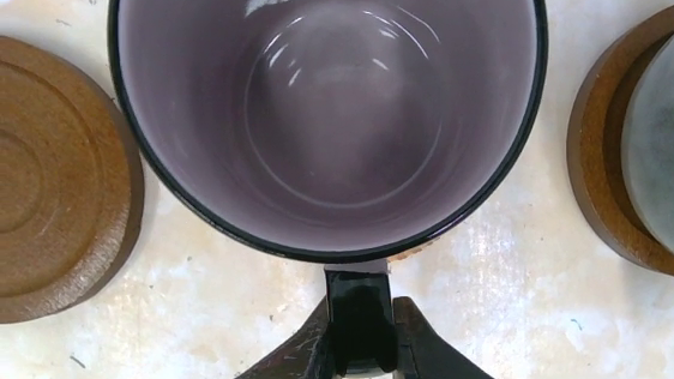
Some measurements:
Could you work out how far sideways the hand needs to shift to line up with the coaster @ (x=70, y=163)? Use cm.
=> Looks like 12 centimeters left.
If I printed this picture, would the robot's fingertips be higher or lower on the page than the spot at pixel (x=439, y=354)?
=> In the picture, the robot's fingertips appear higher than the spot at pixel (x=439, y=354).
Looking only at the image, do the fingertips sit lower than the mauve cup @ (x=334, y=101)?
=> Yes.
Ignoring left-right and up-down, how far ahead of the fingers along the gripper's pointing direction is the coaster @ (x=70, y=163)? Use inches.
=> The coaster @ (x=70, y=163): 2 inches.
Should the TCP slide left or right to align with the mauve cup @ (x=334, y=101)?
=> Left, I think.
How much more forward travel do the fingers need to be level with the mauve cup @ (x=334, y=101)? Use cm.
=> Close to 7 centimeters.
